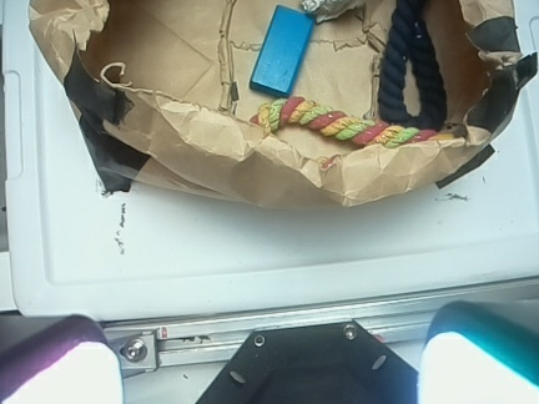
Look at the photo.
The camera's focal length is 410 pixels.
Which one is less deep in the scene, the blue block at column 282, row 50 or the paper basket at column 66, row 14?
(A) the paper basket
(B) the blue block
A
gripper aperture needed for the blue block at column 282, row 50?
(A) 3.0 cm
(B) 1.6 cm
A
